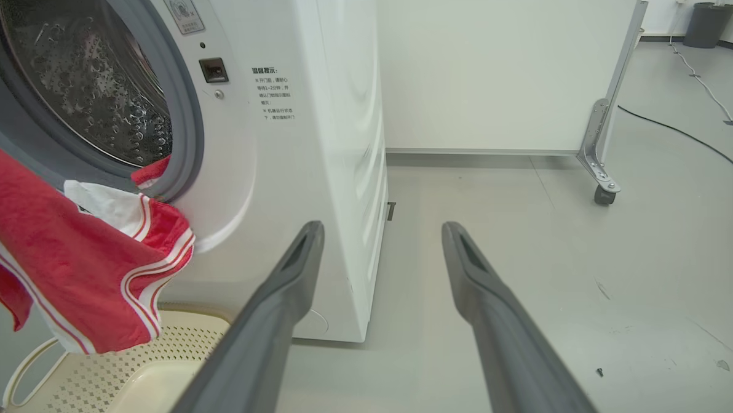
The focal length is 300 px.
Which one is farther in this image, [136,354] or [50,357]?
[136,354]

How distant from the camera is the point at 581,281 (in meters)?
0.613

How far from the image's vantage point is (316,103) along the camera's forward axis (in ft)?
0.917

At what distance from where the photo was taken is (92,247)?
283mm

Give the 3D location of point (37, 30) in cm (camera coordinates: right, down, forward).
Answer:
(-49.3, -26.4, 43.5)

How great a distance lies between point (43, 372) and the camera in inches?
16.09

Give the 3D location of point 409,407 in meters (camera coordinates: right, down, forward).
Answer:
(0.067, 0.316, 0.451)

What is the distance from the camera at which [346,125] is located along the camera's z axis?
1.251 ft

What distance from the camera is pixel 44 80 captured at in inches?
17.44

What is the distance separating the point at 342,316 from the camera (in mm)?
470

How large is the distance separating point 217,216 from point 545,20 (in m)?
0.834

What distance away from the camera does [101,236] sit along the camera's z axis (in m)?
0.286

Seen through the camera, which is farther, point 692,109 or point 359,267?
point 692,109

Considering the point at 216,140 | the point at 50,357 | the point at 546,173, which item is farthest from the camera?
the point at 546,173

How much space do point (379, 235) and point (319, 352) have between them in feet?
0.917

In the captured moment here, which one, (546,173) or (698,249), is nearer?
(698,249)

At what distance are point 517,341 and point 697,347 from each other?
710mm

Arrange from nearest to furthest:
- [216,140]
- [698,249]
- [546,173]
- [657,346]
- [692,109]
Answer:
[216,140] → [657,346] → [698,249] → [546,173] → [692,109]

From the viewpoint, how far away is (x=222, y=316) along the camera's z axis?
0.449m

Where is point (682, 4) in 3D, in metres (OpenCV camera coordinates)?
(2.543, -1.630, 2.307)

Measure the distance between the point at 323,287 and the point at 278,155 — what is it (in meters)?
0.210

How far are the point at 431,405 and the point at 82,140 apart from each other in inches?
27.08

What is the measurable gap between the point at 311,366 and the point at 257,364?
1.731 feet
